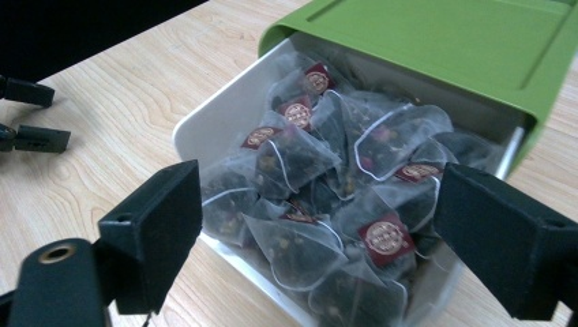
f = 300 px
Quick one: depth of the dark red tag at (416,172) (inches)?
5.4 in

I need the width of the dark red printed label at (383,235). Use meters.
0.020 m

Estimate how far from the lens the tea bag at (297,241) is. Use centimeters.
13.5 cm

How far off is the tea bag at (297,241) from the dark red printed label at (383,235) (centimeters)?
4.0 cm

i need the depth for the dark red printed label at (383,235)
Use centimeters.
13.7 cm

